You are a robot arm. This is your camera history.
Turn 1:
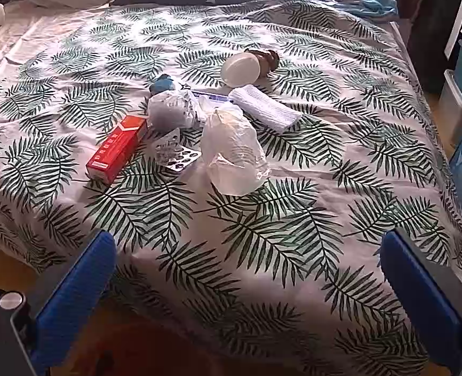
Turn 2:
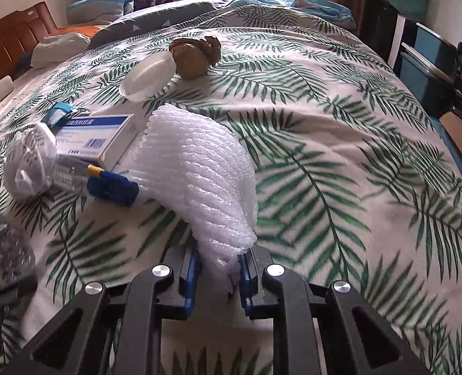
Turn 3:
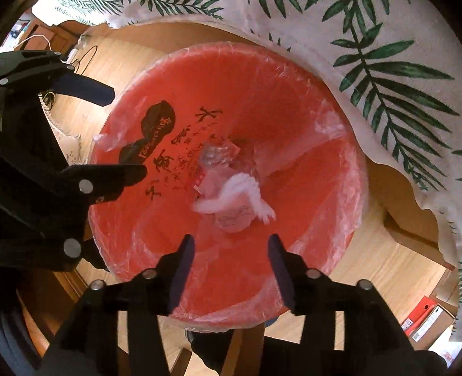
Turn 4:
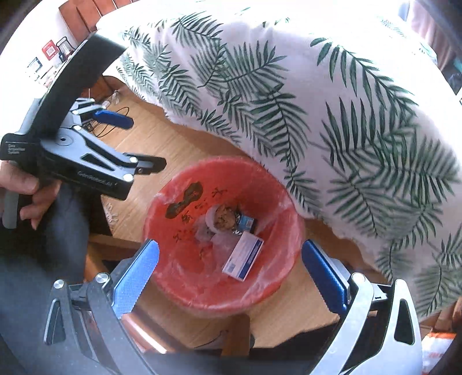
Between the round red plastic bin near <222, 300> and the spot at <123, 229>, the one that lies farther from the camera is the spot at <123, 229>.
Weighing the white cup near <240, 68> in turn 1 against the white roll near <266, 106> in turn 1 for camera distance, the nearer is the white roll.
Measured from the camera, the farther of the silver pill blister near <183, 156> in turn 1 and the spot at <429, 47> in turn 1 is the spot at <429, 47> in turn 1.
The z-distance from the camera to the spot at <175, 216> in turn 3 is 13 inches.
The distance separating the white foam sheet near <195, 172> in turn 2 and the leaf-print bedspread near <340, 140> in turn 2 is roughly 6 inches.
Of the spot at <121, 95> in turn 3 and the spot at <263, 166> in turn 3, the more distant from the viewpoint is the spot at <263, 166> in turn 3.
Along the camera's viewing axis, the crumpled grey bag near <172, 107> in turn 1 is 21 inches out.
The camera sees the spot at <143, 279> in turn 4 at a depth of 3 inches.
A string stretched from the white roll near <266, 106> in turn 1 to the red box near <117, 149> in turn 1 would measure 11 inches.
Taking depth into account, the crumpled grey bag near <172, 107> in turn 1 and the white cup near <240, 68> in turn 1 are 9 inches apart.
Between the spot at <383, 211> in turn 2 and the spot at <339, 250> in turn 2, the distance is 2 inches.
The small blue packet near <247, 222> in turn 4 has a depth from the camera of 20 inches.
